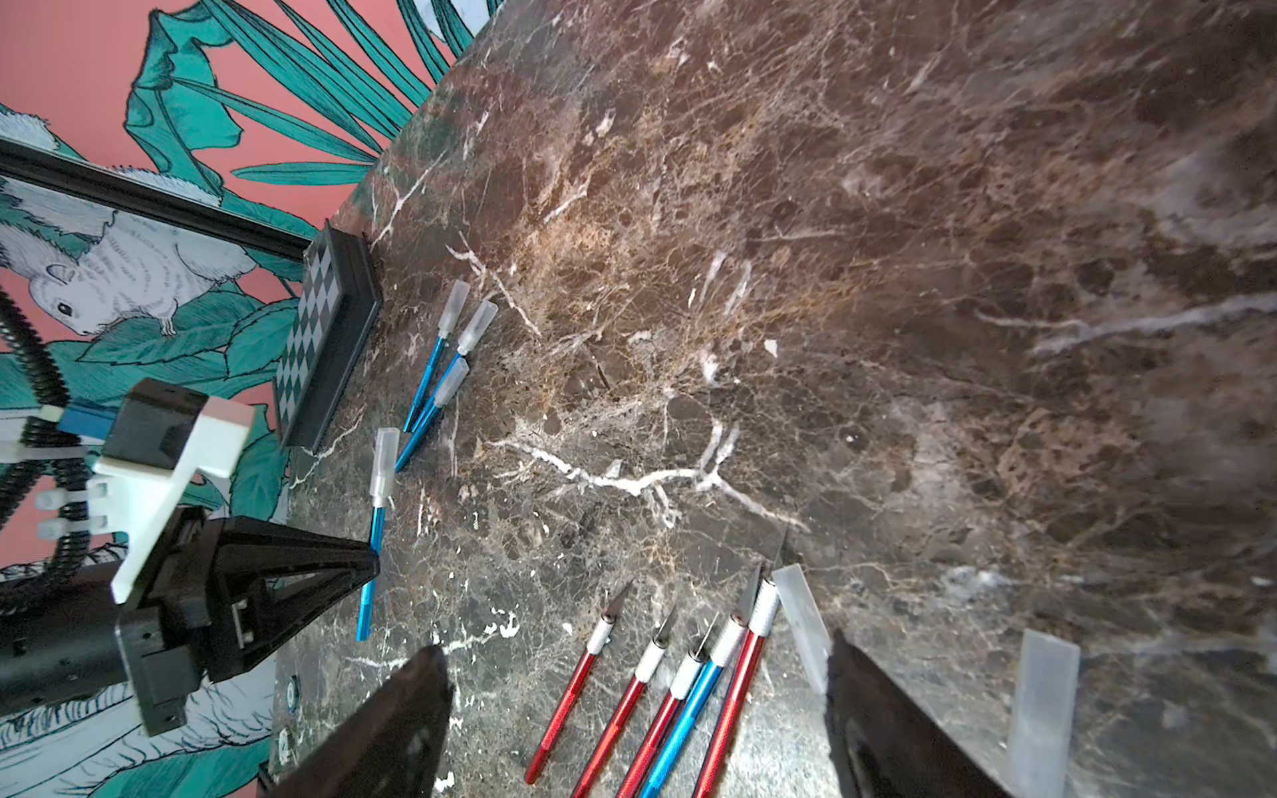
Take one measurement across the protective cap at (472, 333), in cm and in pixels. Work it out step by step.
Physical span ≈ 4.7 cm
Edges: (459, 354), (492, 303)
Apparent span = √((492 − 459)² + (354 − 303)²) = 61 px
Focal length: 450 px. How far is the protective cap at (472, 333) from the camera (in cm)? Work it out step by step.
Distance from the camera = focal length × physical span / apparent span = 450 × 4.7 / 61 = 34.7 cm
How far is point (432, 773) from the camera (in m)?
0.086
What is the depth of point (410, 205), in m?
0.456
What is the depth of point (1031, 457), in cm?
13.5
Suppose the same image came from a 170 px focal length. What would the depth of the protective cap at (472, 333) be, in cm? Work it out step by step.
Distance from the camera = focal length × physical span / apparent span = 170 × 4.7 / 61 = 13.1 cm
